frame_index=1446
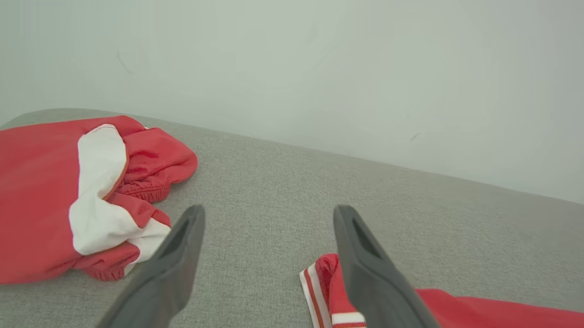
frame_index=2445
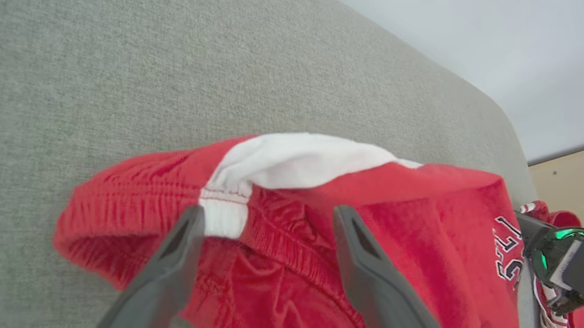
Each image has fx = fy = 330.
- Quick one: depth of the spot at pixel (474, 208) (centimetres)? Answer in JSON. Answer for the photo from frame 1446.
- {"answer_cm": 43.8}
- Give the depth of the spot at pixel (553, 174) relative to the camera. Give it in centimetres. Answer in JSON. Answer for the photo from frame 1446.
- {"answer_cm": 74.1}
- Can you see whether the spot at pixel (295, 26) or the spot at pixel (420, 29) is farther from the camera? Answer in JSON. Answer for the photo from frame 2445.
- {"answer": "spot at pixel (420, 29)"}
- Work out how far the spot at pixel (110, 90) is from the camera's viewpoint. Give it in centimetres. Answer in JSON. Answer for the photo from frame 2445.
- {"answer_cm": 13.1}
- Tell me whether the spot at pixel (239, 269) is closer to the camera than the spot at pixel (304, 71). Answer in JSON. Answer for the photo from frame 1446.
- {"answer": true}
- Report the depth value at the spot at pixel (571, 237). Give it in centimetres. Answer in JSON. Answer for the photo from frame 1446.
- {"answer_cm": 44.7}
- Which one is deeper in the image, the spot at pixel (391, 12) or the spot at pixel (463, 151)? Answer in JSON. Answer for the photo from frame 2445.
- {"answer": "spot at pixel (391, 12)"}
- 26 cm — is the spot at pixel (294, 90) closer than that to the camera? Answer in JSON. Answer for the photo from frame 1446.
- {"answer": false}
